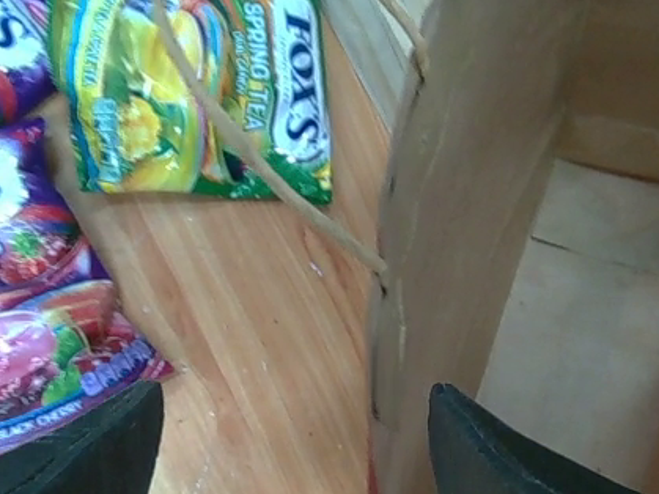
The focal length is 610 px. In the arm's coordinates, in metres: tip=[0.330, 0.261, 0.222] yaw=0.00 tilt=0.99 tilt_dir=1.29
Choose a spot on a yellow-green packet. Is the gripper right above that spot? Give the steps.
Yellow-green packet: at (246, 25)
Where the gripper would land: (164, 376)
Error right in the picture ≈ 0.033 m
Error up in the picture ≈ 0.189 m
Picture right, in the arm's axes = (cos(yaw), sin(yaw)) = (cos(0.00), sin(0.00)) = (1.000, 0.000)
Picture up, in the arm's axes = (-sin(yaw), cos(yaw)) = (0.000, 1.000)
Move = error right · picture right + error up · picture up = 0.033 · (1.000, 0.000) + 0.189 · (0.000, 1.000) = (0.033, 0.189) m
Goal = tip + move = (0.330, 0.261) + (0.033, 0.189) = (0.363, 0.450) m
Length of the move = √(0.033² + 0.189²) = 0.192 m
Lined up (within 0.02 m)? 0.192 ≥ 0.02, so no
